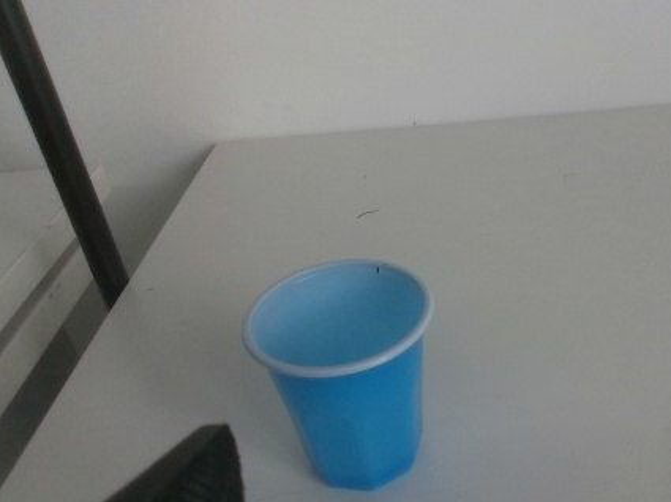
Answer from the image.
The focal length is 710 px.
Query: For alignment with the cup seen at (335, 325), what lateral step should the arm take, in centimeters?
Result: 5.2 centimeters left
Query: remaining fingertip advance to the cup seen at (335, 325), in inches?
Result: ~7.7 inches
